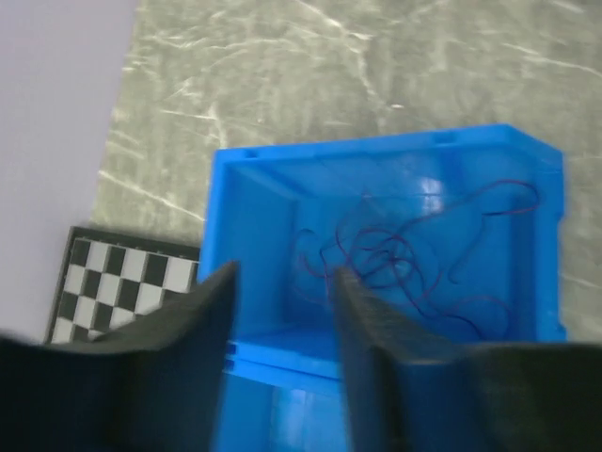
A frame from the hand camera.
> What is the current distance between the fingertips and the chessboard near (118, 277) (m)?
Around 0.371 metres, I'd say.
